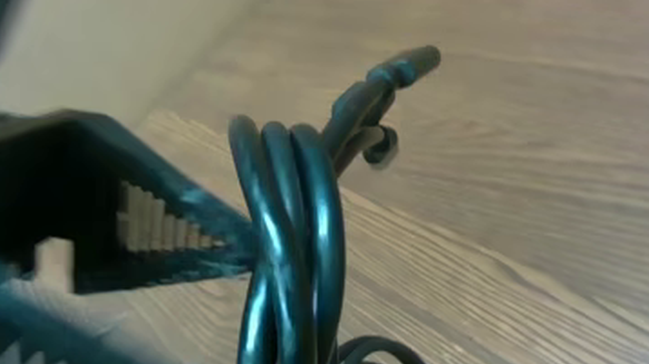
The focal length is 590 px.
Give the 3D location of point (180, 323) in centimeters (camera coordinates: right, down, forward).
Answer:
(-15.3, 15.0, 60.8)

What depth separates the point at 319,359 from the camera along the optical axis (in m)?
0.09

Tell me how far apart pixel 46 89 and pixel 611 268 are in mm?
820

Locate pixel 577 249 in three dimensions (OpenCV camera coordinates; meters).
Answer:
(0.191, 0.051, 0.455)

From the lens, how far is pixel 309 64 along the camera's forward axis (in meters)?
0.84

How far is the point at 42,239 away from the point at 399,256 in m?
0.37

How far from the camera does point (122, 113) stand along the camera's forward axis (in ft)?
3.21

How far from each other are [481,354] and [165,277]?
0.988ft

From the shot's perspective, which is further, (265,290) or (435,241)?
(435,241)

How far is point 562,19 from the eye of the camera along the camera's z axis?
0.64 metres

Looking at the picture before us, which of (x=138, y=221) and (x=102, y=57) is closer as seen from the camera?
(x=138, y=221)

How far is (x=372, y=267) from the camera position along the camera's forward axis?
0.54m

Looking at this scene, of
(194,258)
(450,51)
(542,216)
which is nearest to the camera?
(194,258)

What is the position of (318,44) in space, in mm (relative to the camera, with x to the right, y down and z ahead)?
(-11, -198, 862)

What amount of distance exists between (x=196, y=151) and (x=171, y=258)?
2.115 ft

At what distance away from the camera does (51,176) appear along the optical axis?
0.643 ft

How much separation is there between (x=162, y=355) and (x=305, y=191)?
54.7 centimetres

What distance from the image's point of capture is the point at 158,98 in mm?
1009

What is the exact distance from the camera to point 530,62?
620 mm

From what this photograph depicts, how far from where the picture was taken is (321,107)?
2.452ft

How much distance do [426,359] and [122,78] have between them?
728 mm

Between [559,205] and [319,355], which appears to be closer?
[319,355]

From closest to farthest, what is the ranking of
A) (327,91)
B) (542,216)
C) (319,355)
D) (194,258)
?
(319,355), (194,258), (542,216), (327,91)
